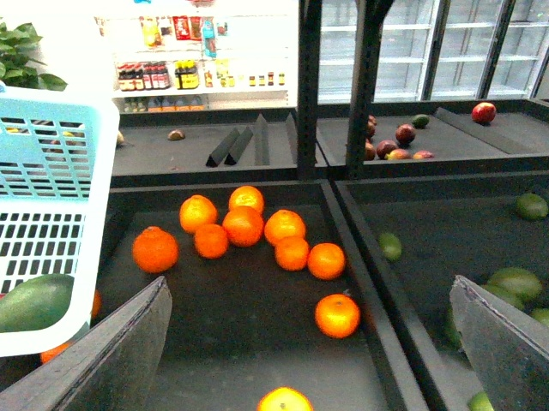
In this image, the depth of the surface at (x=186, y=265) is roughly 27.6 inches.
When the surface at (x=358, y=270) and the surface at (x=4, y=340) are compared by distance to the camera, the closer is the surface at (x=4, y=340).
The depth at the surface at (x=212, y=326) is 24.3 inches.
Measured from the camera, the surface at (x=164, y=243) is 24.3 inches away.
From the camera's viewpoint, the closer of the surface at (x=179, y=227) and the surface at (x=299, y=324) is the surface at (x=299, y=324).
